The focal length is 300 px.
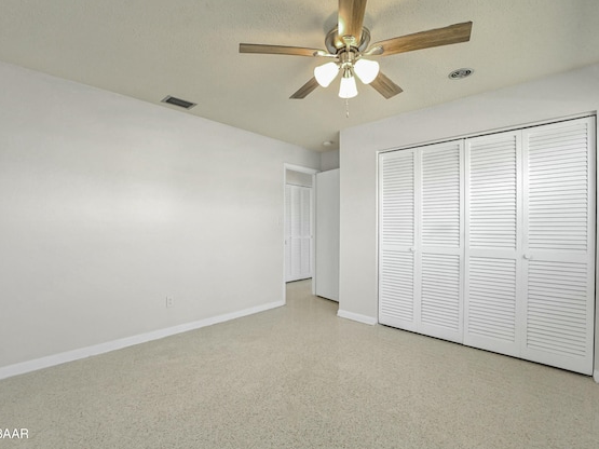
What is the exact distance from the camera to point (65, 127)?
8.39 feet

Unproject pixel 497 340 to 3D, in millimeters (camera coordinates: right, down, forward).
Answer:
(1861, 1097, 2902)

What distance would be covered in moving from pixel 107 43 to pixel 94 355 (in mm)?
2601

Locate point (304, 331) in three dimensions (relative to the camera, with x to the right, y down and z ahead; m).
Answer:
(0.06, 1.22, 3.41)

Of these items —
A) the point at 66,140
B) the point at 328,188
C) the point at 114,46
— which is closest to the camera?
the point at 114,46

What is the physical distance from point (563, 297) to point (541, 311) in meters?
0.21

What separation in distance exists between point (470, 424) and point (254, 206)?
3.18 metres

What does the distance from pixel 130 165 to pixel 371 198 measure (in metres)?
2.71

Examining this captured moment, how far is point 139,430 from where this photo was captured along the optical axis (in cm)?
174

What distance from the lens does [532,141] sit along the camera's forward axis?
8.99 ft

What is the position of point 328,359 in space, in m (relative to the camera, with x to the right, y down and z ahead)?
(0.26, 1.22, 2.70)

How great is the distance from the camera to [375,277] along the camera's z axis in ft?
12.1

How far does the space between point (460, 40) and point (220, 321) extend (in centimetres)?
351

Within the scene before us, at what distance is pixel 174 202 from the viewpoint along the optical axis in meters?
3.29

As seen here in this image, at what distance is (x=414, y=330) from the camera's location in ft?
11.2

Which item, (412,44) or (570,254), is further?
(570,254)

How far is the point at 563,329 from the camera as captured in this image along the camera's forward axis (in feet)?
8.49

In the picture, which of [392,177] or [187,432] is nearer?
[187,432]

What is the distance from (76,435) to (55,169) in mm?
2049

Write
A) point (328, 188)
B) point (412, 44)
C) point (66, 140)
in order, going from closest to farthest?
1. point (412, 44)
2. point (66, 140)
3. point (328, 188)

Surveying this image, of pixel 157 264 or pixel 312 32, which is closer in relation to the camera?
pixel 312 32

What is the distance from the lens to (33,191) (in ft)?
7.86

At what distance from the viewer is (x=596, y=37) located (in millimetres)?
2077
